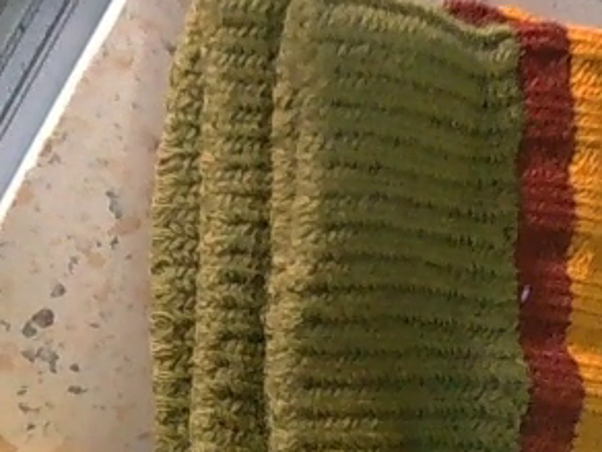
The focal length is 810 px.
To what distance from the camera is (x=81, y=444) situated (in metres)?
0.097

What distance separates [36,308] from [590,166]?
0.258 feet

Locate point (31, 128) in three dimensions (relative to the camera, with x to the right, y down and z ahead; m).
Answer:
(-0.032, -0.012, 0.096)

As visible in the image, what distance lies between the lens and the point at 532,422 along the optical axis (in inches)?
4.24

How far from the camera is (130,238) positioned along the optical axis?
0.331ft

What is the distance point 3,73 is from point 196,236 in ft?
0.099

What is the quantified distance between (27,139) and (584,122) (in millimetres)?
77

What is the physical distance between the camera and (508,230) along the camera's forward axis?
111 mm

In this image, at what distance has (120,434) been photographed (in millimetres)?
99

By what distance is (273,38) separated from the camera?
9.7 cm

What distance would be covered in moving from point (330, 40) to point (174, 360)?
0.139ft

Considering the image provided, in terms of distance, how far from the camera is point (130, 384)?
0.327 ft

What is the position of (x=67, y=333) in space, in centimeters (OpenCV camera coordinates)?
(-2.8, 1.3, 9.7)

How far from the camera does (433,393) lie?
10.2 cm

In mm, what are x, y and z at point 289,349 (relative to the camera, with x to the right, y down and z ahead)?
(-1, 14, 91)

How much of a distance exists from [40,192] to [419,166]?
0.047 metres

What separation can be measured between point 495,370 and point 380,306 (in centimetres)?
2.1

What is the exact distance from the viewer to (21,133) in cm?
9.6
